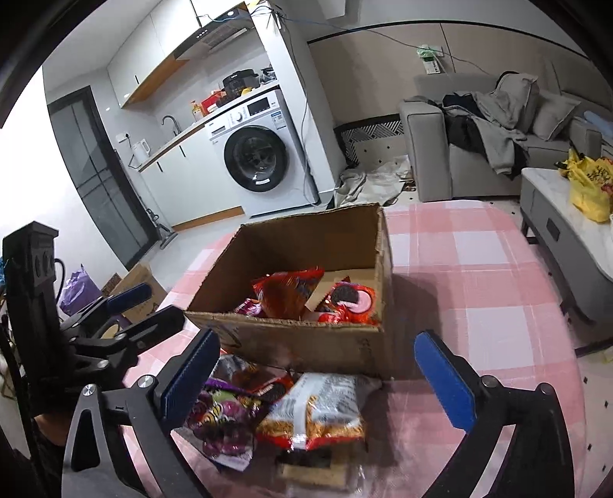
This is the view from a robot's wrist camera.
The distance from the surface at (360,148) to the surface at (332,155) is 0.35 metres.
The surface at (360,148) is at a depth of 1.87 metres.
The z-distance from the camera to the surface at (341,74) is 1.52 metres.
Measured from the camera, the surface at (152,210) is 2.39 metres away.
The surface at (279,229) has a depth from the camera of 0.33 metres.
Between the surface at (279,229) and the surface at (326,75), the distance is 1.87 metres.
